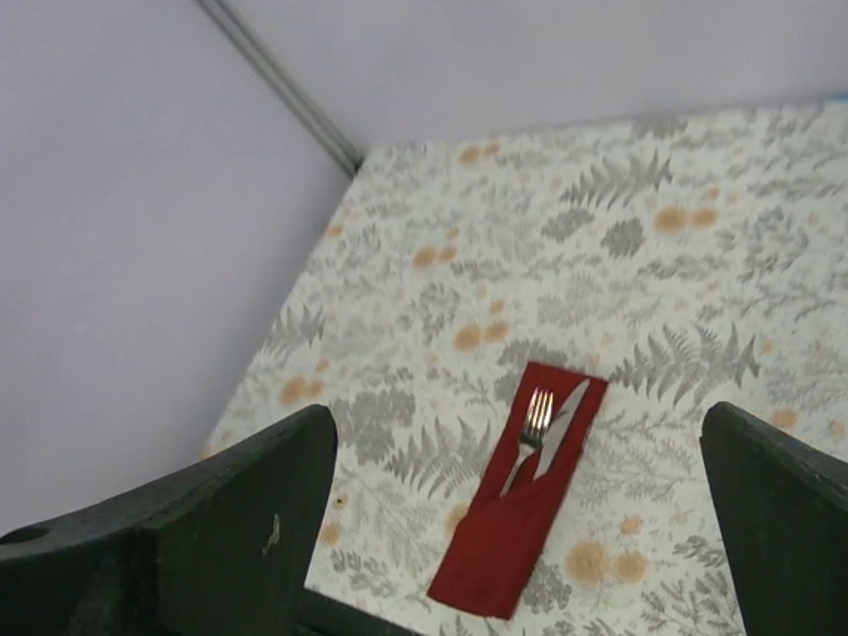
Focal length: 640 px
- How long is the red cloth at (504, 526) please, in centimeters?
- Roughly 26.1 centimeters at its longest.
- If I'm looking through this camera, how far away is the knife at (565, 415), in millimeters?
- 673 millimeters or so.
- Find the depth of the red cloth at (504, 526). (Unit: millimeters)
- It's roughly 628 millimeters from the lens.
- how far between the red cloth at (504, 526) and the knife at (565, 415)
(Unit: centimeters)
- About 12.9 centimeters.
